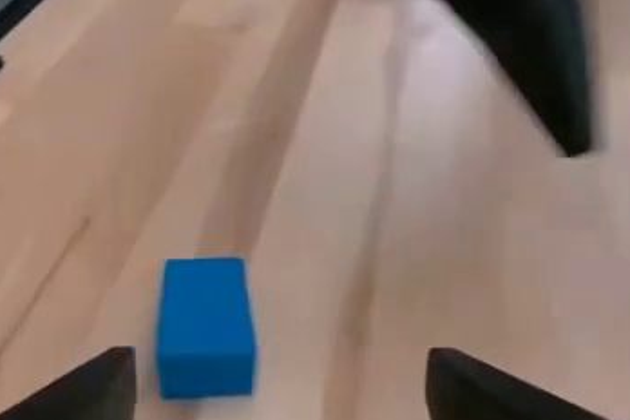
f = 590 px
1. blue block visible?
yes
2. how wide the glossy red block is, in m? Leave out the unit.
not visible
